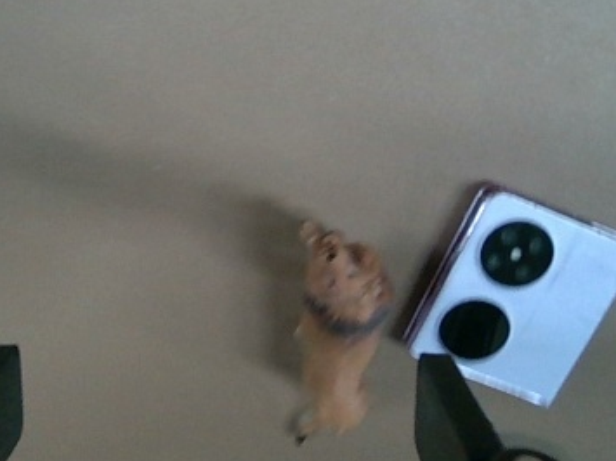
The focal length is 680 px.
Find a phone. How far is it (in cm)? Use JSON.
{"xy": [524, 286], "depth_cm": 28.9}
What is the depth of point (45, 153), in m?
0.294
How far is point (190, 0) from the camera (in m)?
0.277
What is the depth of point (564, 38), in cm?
27.8
